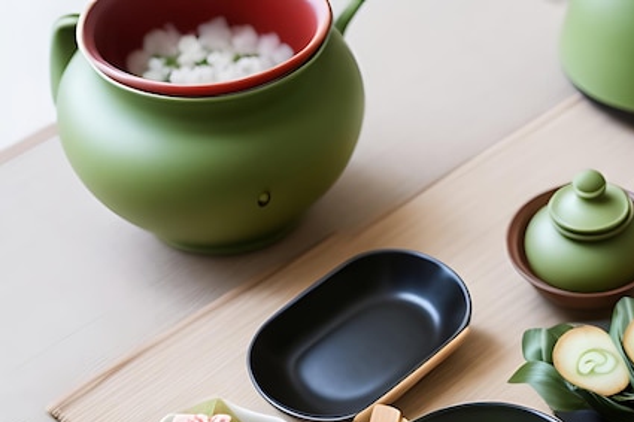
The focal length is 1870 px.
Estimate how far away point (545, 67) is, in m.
1.319
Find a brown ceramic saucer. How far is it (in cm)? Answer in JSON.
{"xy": [573, 295], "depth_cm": 109.1}
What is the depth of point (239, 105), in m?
1.089
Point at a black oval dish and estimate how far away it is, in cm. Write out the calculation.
Position in the image: (358, 336)
Endpoints: (257, 389), (463, 282)
Size in pixels = sqrt((463 - 257)^2 + (389 - 282)^2) = 232 px
Physical size: about 13.8 cm
Distance from the camera = focal length * physical size / size in pixels = 1870 * 13.8 / 232 = 111.2 cm
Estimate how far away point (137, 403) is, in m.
1.083
